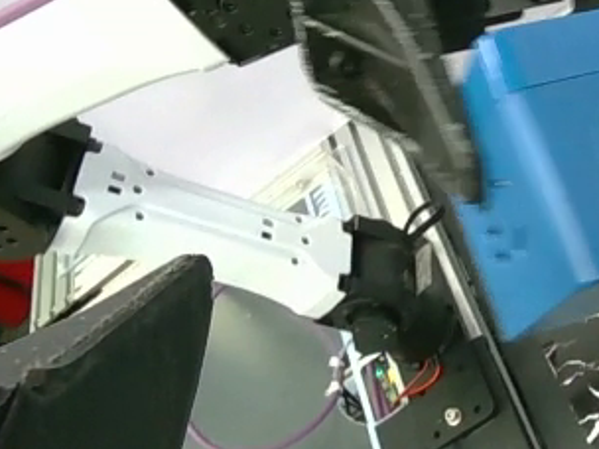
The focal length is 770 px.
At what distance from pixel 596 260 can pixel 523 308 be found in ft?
0.111

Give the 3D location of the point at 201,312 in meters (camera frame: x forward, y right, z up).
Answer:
(0.149, -0.017, -0.016)

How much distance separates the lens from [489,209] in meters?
0.178

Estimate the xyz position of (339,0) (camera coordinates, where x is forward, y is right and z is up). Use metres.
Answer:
(0.210, 0.011, 0.061)

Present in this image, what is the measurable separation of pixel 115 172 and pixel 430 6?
324 millimetres

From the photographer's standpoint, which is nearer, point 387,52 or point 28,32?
point 387,52

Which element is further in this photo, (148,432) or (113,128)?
(113,128)

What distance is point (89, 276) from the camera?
1.102 m

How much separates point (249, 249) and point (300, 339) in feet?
0.894

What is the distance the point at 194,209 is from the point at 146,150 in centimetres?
36.9

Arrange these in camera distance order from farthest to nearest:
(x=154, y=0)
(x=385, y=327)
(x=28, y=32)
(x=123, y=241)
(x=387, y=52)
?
(x=385, y=327)
(x=123, y=241)
(x=28, y=32)
(x=154, y=0)
(x=387, y=52)

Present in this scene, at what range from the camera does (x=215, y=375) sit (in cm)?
85.2

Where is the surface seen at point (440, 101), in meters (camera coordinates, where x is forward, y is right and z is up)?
(0.176, 0.033, 0.029)

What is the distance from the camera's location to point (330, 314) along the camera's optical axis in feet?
1.932

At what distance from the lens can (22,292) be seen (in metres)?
2.589

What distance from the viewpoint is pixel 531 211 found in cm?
15.6

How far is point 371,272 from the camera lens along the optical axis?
575mm

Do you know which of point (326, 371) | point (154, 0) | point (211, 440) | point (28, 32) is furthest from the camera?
point (211, 440)

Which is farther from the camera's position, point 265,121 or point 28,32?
point 265,121

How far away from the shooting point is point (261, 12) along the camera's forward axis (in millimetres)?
332

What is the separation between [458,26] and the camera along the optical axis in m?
0.239

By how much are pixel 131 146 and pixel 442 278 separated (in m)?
0.379

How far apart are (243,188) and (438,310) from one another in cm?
36.0
